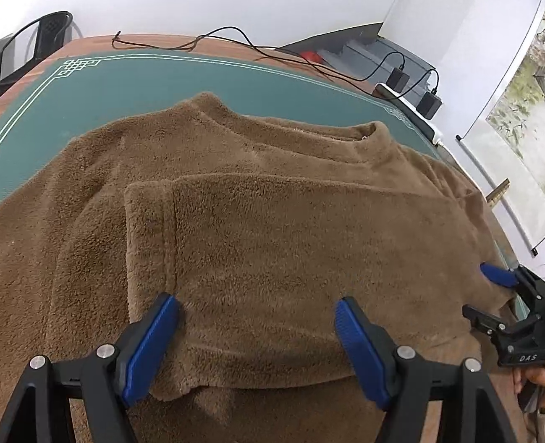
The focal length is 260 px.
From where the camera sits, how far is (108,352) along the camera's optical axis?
0.063 m

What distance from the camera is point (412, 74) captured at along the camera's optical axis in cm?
143.3

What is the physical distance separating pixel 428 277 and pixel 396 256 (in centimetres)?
4.2

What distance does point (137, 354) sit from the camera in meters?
0.066

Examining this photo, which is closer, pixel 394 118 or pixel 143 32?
pixel 394 118

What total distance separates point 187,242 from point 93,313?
0.060 m

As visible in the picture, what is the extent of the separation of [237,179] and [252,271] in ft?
0.191

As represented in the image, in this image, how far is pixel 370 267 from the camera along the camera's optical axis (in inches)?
6.55

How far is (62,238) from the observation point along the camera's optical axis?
105 mm

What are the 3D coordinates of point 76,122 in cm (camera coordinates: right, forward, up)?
(-19.1, 18.6, 10.1)

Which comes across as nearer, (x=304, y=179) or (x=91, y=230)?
(x=91, y=230)

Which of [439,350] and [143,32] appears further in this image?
[143,32]

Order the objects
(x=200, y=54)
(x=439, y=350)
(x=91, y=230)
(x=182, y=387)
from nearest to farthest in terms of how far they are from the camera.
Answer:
1. (x=182, y=387)
2. (x=91, y=230)
3. (x=439, y=350)
4. (x=200, y=54)

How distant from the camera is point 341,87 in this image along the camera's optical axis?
49.8cm

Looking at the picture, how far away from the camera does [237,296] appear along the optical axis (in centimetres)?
11.9

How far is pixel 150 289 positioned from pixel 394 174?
0.272m

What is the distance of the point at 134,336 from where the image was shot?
7.4cm

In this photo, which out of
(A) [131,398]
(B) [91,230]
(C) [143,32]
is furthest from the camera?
(C) [143,32]

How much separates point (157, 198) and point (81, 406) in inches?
4.35

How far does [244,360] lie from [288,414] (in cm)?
3.7

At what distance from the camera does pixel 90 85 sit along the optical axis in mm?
235

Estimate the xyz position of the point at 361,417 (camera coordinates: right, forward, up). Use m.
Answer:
(0.051, 0.105, -0.106)

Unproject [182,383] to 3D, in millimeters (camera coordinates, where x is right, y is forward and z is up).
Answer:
(-37, 88, -68)
